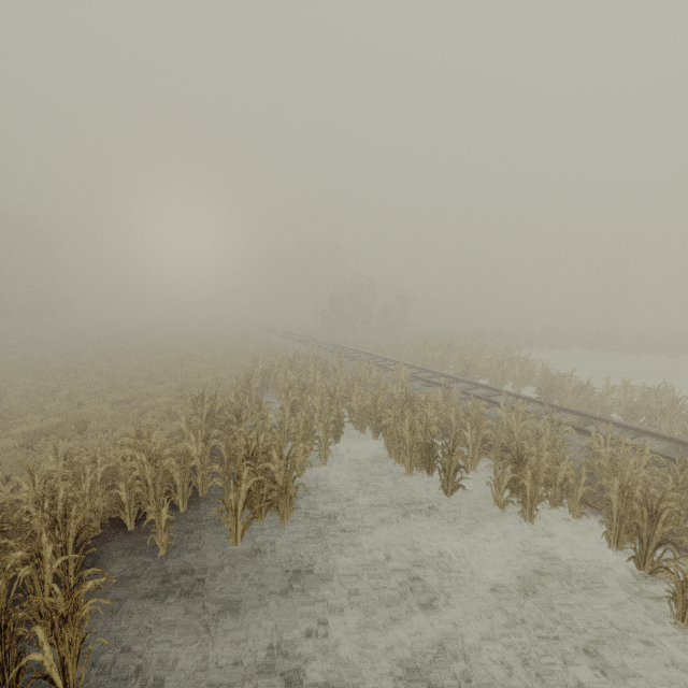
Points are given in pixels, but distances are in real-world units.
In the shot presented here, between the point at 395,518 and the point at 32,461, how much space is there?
282 inches

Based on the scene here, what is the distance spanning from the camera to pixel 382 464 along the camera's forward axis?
10.3m

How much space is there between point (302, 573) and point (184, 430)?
5.76m

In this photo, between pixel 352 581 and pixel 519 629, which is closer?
pixel 519 629

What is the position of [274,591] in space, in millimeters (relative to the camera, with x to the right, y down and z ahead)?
(-1175, 4198, 5828)

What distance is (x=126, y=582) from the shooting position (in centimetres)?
595

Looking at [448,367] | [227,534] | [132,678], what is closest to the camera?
[132,678]

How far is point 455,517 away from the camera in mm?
7922

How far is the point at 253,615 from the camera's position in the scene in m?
5.40

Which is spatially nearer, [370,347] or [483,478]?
[483,478]

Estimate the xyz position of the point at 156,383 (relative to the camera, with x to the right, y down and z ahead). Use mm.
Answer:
(-9765, 2042, 17906)

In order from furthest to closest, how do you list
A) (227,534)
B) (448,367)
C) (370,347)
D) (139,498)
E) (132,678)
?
(370,347) → (448,367) → (139,498) → (227,534) → (132,678)

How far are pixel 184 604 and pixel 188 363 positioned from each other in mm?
18862

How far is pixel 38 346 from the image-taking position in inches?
1188

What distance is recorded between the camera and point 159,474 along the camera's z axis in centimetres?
755

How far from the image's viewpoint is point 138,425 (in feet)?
37.0

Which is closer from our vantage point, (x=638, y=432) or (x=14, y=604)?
(x=14, y=604)

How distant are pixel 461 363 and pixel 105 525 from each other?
1700 cm

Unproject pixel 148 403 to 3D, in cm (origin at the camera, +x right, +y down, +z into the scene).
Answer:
(-805, 246, 1420)

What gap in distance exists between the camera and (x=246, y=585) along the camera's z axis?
5949 mm

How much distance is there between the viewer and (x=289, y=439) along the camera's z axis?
35.6 ft
